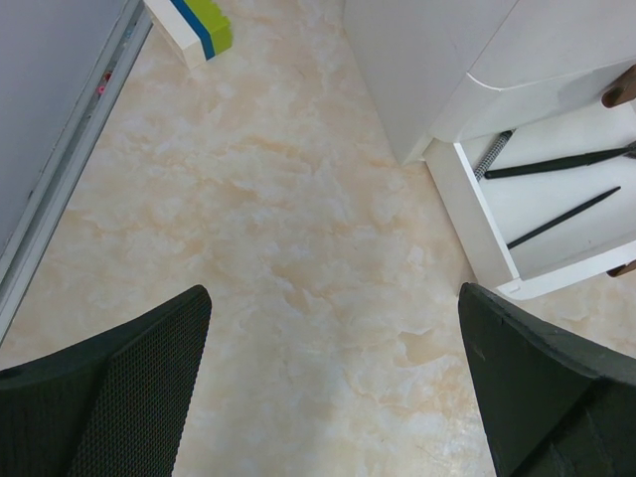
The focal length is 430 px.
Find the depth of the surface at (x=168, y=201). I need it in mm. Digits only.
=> 377
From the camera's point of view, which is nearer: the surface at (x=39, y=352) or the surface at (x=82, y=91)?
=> surface at (x=39, y=352)
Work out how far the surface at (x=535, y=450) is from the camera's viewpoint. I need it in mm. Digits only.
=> 91
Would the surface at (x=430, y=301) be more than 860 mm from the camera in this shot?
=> no
